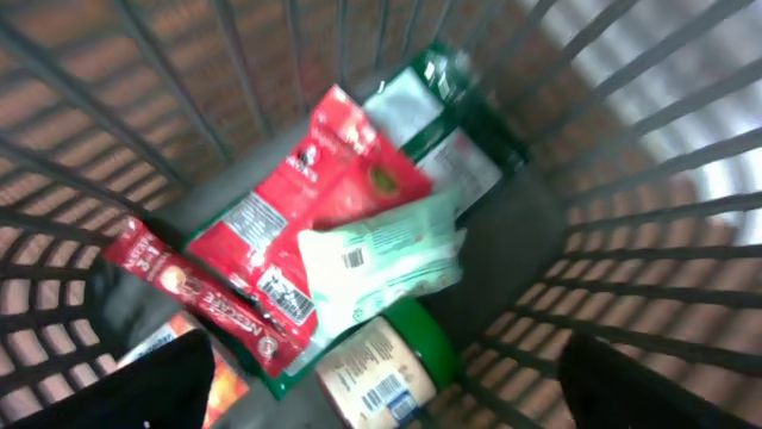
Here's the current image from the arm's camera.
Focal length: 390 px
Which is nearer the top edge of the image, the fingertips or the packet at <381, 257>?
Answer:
The packet at <381, 257> is closer to the top edge than the fingertips.
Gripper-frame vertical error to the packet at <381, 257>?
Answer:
Shift 8 cm down.
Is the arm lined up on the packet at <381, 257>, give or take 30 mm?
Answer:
nope
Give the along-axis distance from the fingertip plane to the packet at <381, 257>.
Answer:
The packet at <381, 257> is 16 cm ahead.
